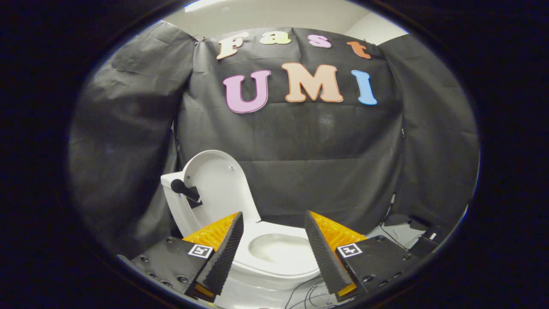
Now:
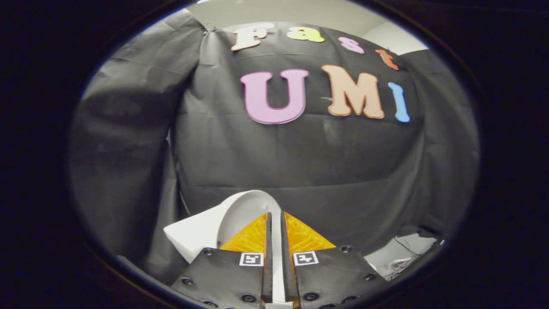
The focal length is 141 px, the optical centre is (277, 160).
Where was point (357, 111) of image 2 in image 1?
[313, 97]
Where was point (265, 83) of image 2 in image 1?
[240, 84]
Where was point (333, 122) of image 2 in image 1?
[293, 107]
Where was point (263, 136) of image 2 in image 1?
[240, 123]
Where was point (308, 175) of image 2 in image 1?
[273, 151]
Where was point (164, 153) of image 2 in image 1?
[169, 138]
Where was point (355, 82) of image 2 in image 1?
[312, 74]
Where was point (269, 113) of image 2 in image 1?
[243, 105]
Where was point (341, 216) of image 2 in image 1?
[309, 189]
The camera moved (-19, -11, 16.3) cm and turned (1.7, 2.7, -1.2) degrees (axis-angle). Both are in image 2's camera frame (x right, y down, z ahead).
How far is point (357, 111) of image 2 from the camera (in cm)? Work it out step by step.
Match in image 1: (313, 97)
Lens distortion: too large to triangulate
Depth by eye: about 53.4 cm
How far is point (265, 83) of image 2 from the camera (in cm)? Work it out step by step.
Match in image 1: (240, 84)
Lens distortion: too large to triangulate
Depth by eye: about 54.7 cm
